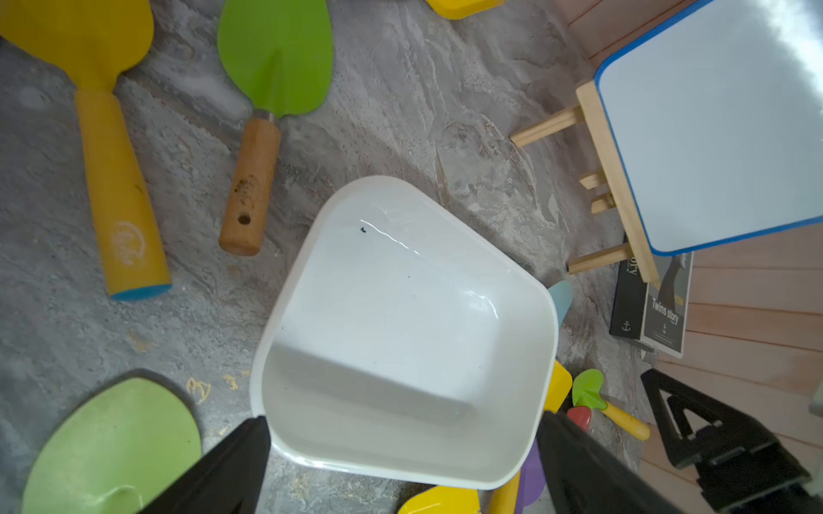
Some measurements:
1. A horizontal scan of the image sees the green shovel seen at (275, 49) before the yellow handle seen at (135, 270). At which edge, left or right, does the scan finish?
Left
2. After trading the spots of the yellow handle and the green shovel, which way would the yellow handle have moved in the picture, right or left?
Right
